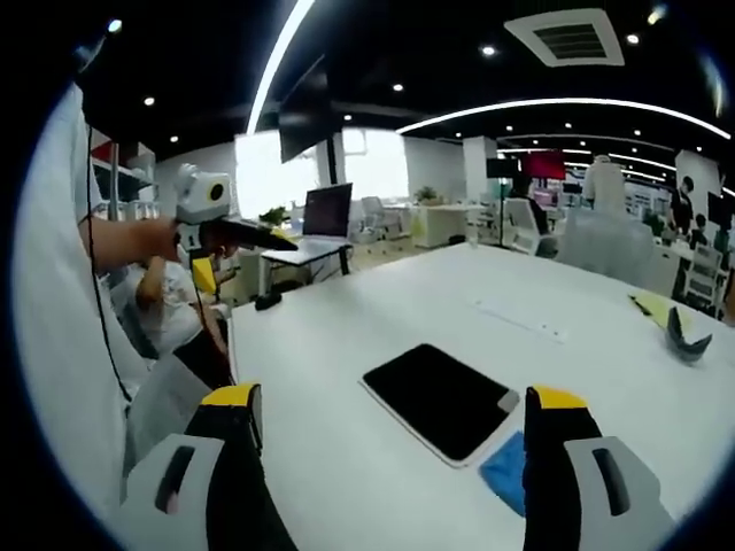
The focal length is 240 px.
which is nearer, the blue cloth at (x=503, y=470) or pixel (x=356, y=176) I'd say the blue cloth at (x=503, y=470).
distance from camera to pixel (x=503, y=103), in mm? It's 2819 millimetres away.
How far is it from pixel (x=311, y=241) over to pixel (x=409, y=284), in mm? That's roughly 509 millimetres.
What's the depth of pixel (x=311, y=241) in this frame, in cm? Looks like 104.1 centimetres.
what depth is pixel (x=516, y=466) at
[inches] Estimated at 7.6 inches.
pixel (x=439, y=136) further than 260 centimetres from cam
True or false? True
